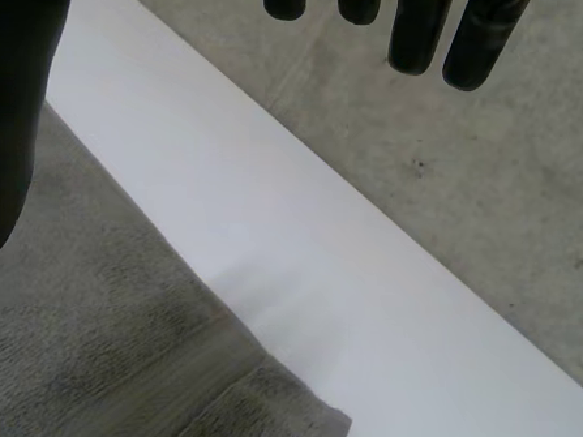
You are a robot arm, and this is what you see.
**is point (230,176) nearer to camera compared to point (290,68)
Reply YES or NO.**
YES

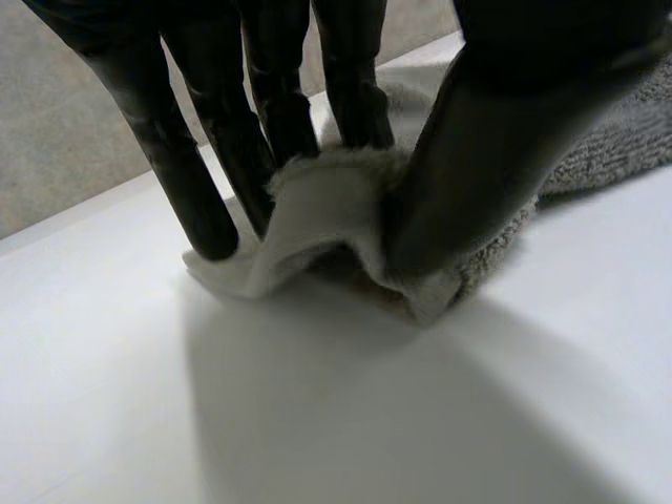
**is point (37,235) nearer to camera compared to point (132,180)
Reply YES or NO.**
YES

